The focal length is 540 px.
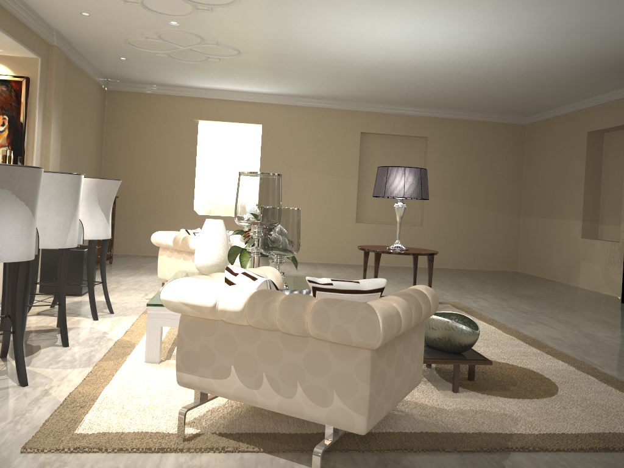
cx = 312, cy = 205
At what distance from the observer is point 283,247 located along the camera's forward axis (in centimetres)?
300

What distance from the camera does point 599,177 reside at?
22.3 feet

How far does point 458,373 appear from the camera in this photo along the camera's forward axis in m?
2.48

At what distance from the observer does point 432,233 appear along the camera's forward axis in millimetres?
8064

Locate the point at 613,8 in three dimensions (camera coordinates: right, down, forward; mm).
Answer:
(2162, -1408, 3871)

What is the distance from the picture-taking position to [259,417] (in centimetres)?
207

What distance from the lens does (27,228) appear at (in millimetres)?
2327

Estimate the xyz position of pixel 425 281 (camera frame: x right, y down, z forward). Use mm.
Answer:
(1354, 912, 6465)

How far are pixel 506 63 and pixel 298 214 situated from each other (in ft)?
11.3

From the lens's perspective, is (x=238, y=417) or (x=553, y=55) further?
(x=553, y=55)

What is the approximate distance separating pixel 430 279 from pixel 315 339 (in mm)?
2847

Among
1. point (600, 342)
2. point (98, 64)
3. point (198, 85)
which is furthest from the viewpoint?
point (198, 85)

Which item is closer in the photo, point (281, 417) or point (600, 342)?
point (281, 417)

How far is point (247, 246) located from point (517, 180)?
5.76m

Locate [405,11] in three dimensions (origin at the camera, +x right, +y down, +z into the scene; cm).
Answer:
(72, -149, 417)

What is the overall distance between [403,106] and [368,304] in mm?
6682

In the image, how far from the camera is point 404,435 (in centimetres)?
198

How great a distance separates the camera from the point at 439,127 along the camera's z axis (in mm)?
8063

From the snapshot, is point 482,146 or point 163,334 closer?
point 163,334

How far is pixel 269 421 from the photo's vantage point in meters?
2.04

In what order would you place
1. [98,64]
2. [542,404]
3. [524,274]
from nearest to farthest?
[542,404], [98,64], [524,274]

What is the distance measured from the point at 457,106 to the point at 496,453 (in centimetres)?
643

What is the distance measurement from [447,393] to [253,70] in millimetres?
4776
